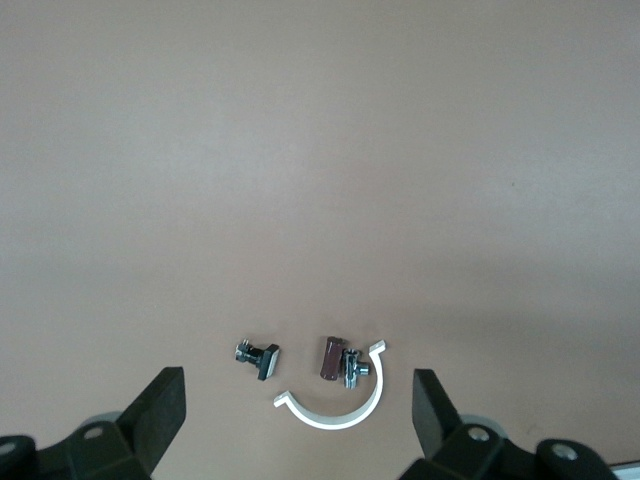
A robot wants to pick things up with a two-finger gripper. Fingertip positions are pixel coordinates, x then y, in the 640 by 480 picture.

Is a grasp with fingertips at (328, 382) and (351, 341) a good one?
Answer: Yes

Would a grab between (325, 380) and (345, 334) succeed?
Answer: Yes

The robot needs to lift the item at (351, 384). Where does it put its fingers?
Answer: [[333, 383], [354, 341]]

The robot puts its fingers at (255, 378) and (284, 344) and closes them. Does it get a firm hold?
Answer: Yes

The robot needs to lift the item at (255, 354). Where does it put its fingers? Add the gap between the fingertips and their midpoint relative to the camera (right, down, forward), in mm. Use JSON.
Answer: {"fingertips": [[231, 358], [285, 353]], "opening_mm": 87, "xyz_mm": [-103, 177, 616]}

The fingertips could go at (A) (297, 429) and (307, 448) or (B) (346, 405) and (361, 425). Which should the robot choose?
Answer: B

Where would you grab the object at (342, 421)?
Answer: [[345, 408], [361, 422]]

